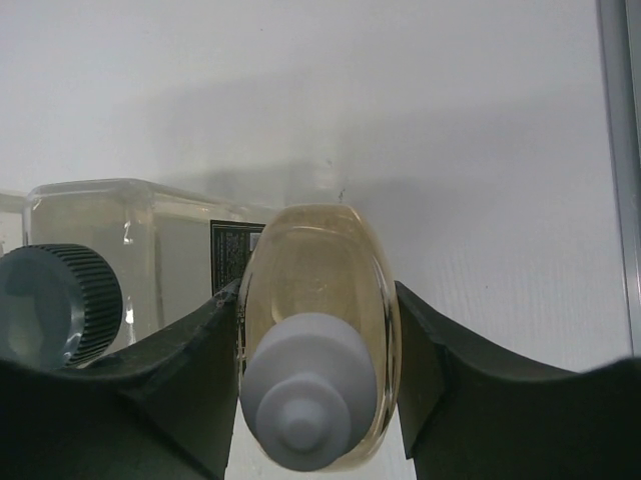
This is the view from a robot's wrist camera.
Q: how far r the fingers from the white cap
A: About 0.066m
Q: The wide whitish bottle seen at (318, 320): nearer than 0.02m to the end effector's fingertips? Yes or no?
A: No
